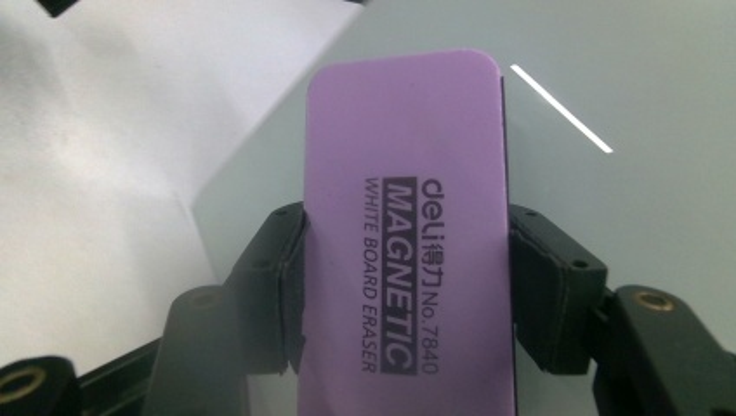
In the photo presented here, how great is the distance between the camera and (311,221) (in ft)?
0.281

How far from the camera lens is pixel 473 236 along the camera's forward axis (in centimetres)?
7.8

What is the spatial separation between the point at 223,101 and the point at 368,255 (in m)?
0.214

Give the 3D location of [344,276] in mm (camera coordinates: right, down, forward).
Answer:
(-5, 15, 81)

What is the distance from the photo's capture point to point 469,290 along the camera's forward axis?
76 millimetres

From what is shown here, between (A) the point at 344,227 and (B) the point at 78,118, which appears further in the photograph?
(B) the point at 78,118

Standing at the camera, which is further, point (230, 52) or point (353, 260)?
point (230, 52)

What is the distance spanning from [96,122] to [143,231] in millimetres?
73

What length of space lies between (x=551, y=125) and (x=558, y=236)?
50 mm

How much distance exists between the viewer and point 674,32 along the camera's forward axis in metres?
0.101

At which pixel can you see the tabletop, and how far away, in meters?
[105,174], 0.181 meters

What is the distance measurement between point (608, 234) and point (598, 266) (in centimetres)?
4.3

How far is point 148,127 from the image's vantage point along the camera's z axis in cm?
21.1

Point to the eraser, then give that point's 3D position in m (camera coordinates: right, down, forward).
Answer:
[408,226], at (0.009, 0.004, 0.080)

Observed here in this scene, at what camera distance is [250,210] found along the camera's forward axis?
167mm

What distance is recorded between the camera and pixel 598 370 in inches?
2.60

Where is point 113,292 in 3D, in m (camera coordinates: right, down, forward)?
(-0.102, 0.034, 0.150)

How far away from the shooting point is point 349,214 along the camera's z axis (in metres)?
0.083
